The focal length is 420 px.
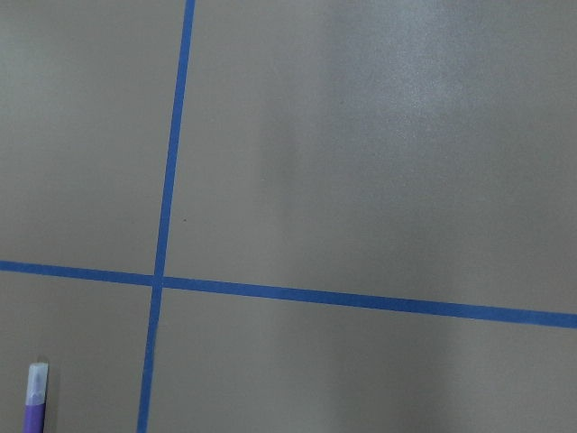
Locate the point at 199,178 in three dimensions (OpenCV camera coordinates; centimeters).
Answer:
(-8.2, -3.4, 38.3)

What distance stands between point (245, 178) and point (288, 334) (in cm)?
14.0

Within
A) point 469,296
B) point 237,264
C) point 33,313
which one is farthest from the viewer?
point 33,313

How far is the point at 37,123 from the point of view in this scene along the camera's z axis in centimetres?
43.7

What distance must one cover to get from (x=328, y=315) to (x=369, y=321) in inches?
1.29

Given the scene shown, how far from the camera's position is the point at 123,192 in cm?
40.1

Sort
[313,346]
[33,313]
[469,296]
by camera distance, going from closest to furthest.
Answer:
1. [469,296]
2. [313,346]
3. [33,313]

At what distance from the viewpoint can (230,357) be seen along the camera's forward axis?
357 mm

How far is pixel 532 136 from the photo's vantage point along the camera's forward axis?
318 millimetres

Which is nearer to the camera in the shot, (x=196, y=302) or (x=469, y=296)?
(x=469, y=296)

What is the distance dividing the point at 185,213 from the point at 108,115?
13.3 centimetres

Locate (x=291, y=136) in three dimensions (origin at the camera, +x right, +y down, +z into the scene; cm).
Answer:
(0.3, -6.9, 36.6)

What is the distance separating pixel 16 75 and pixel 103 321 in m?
0.29

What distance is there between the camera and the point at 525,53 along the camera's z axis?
0.33 m

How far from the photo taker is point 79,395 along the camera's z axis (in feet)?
1.27

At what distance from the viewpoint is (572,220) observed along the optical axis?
0.30 m

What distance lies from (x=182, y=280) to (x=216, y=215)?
0.07 metres

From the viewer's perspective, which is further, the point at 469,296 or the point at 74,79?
the point at 74,79

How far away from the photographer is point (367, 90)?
0.35 m

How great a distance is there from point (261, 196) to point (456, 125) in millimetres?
171

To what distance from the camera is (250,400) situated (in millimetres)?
349

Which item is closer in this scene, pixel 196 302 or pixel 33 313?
pixel 196 302

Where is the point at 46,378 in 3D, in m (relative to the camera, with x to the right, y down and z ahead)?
(-0.232, 0.157, 0.397)
